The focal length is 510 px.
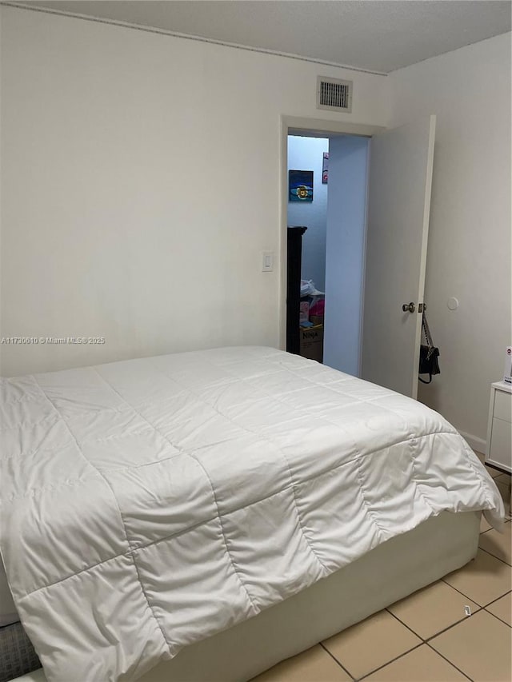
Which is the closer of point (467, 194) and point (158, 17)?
point (158, 17)

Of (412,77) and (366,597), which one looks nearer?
(366,597)

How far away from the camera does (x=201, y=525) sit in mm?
1472

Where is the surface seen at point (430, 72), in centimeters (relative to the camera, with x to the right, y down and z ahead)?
(109, -168, 318)

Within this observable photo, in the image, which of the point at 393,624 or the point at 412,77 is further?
the point at 412,77

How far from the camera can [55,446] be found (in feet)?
5.54

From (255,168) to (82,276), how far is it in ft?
4.07

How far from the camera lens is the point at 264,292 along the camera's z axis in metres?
3.30

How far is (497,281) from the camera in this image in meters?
2.94

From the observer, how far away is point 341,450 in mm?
1744

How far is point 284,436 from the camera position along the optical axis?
174 cm

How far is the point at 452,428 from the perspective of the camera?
2045 mm

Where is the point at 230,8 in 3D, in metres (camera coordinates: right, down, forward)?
(-0.12, -1.58, 2.42)

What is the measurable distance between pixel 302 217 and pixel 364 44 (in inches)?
89.5

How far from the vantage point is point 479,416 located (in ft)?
10.4

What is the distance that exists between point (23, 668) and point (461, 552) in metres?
1.64

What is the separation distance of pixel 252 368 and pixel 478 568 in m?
1.33

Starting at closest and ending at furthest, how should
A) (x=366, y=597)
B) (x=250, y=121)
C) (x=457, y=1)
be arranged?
(x=366, y=597) < (x=457, y=1) < (x=250, y=121)

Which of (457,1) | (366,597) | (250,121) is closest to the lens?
(366,597)

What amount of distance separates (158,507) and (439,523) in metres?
1.16

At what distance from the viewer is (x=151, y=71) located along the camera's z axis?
273 cm

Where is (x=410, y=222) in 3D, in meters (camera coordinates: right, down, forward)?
(0.97, -0.75, 3.22)

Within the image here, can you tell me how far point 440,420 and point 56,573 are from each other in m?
1.46
